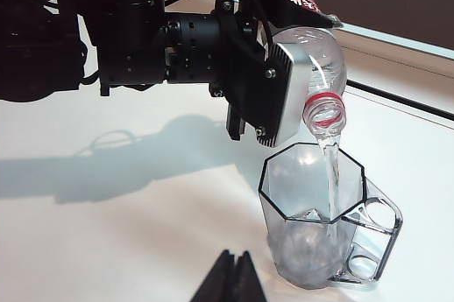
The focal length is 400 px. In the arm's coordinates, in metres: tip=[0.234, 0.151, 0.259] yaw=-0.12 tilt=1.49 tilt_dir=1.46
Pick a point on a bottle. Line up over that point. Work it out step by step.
Bottle: pixel (323, 112)
Going straight down, the gripper lands: below the image
Error right in the image ≈ 0.040 m
Error up in the image ≈ 0.177 m
Image right, in the arm's axes = (cos(yaw), sin(yaw)) = (cos(-0.12), sin(-0.12)) = (0.993, -0.120)
Image up, in the arm's axes = (-sin(yaw), cos(yaw)) = (0.120, 0.993)
Move = error right · image right + error up · image up = 0.040 · (0.993, -0.120) + 0.177 · (0.120, 0.993) = (0.061, 0.171) m
Goal = tip + move = (0.234, 0.151) + (0.061, 0.171) = (0.295, 0.322) m
Distance to move = √(0.061² + 0.171²) = 0.182 m
Lined up before moving (within 0.02 m)? 0.182 ≥ 0.02, so no
